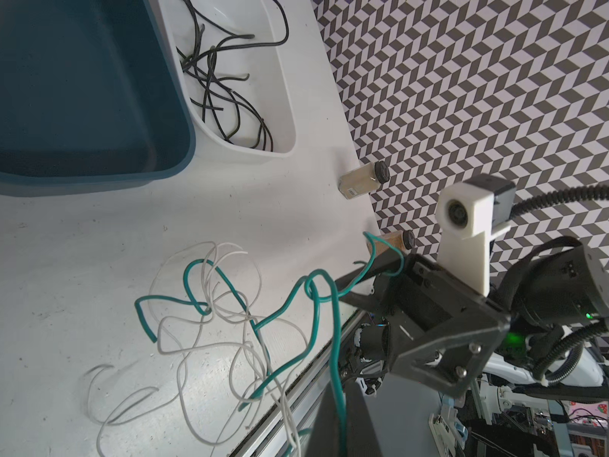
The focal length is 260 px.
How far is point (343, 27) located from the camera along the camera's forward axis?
0.672 m

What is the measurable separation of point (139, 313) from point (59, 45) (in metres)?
0.249

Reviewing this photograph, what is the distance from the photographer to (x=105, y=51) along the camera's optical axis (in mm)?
315

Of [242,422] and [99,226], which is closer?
[99,226]

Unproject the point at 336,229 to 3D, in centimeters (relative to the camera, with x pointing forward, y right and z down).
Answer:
(56.8, 7.7, 0.5)

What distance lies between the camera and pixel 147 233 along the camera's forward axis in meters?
0.303

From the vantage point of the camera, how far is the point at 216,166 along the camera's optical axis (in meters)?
0.385

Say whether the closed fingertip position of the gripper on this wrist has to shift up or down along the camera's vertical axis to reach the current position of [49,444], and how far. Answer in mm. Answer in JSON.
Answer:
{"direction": "down", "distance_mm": 95}

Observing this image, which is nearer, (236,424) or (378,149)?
(236,424)

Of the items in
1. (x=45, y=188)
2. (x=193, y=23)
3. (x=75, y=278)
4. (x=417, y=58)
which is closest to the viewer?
(x=45, y=188)

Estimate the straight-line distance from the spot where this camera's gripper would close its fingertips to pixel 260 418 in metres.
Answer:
0.304

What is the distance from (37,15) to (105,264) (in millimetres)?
220

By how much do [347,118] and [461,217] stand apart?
0.599 meters

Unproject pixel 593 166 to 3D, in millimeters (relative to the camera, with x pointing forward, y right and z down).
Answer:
(421, 540, -113)

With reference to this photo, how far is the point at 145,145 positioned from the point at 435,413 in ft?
2.747

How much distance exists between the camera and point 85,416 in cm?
22.7

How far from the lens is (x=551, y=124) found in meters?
0.453

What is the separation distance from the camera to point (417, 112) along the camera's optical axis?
0.603m

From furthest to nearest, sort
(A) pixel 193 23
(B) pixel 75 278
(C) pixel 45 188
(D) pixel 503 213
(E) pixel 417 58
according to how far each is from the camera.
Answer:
(E) pixel 417 58, (A) pixel 193 23, (B) pixel 75 278, (C) pixel 45 188, (D) pixel 503 213

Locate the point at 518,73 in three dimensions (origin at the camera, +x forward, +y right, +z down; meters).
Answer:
(0.473, 0.418, -0.284)

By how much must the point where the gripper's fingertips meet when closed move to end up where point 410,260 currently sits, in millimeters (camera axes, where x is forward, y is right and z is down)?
(134, 87, -30)

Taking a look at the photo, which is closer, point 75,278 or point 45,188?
point 45,188

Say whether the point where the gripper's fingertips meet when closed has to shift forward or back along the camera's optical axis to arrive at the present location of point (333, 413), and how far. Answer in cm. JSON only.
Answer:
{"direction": "back", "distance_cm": 2.0}

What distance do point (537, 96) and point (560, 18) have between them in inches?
4.51

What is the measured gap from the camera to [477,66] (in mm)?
515

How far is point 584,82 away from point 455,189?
50.6cm

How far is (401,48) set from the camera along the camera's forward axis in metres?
0.599
